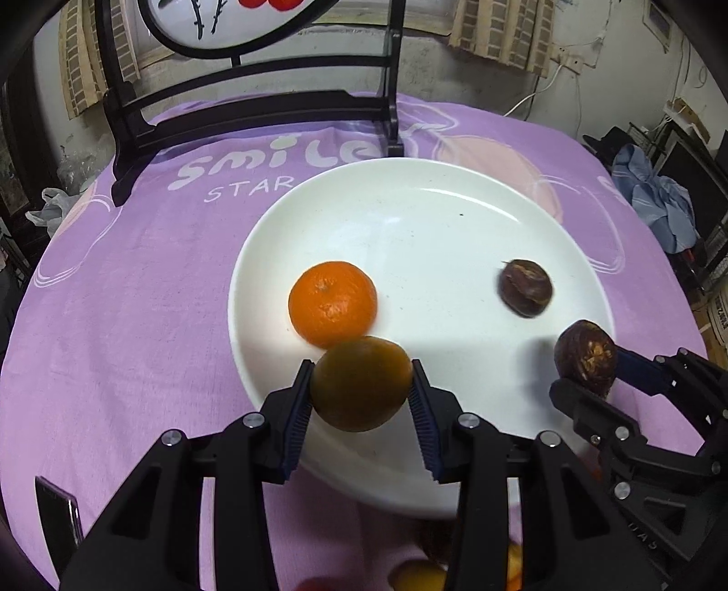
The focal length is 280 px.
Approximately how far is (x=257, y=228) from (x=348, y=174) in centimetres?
8.8

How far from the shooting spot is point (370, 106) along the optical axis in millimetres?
262

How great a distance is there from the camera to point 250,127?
0.27 metres

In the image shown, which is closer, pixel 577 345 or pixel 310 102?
pixel 577 345

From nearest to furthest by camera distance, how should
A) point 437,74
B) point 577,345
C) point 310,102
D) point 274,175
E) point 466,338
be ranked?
1. point 577,345
2. point 466,338
3. point 274,175
4. point 310,102
5. point 437,74

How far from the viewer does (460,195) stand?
0.22 m

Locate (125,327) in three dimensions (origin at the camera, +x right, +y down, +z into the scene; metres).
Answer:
(-0.171, 0.020, 0.151)

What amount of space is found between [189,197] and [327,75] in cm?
75.8

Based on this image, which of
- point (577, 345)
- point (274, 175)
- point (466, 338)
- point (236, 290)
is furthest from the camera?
point (274, 175)

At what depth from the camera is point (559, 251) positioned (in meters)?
0.19

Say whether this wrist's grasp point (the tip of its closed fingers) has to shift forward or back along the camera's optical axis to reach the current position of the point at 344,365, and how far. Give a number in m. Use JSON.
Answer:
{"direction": "back", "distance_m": 0.034}

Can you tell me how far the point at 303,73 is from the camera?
65.3cm

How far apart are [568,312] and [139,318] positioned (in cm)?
31.7

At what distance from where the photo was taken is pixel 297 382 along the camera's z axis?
3.83 inches

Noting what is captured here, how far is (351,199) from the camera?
0.677ft

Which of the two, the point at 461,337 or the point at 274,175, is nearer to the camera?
the point at 461,337

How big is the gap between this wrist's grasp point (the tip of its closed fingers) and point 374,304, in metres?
0.04

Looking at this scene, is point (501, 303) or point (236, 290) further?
point (501, 303)

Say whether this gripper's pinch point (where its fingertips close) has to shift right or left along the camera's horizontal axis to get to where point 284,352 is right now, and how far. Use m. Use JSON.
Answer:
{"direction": "left", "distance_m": 0.040}

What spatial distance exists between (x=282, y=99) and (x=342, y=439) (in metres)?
0.33

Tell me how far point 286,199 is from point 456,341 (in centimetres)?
14.6

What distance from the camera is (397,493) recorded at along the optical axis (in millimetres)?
93

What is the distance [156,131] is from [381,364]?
38.7 centimetres

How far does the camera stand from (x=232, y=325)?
12.6cm

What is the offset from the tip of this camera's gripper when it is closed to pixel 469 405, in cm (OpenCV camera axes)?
(6.1, 2.3, 0.7)

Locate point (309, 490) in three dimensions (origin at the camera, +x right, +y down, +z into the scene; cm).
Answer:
(-2.5, 9.6, 11.5)

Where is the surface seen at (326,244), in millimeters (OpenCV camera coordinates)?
(-23, -38, 191)
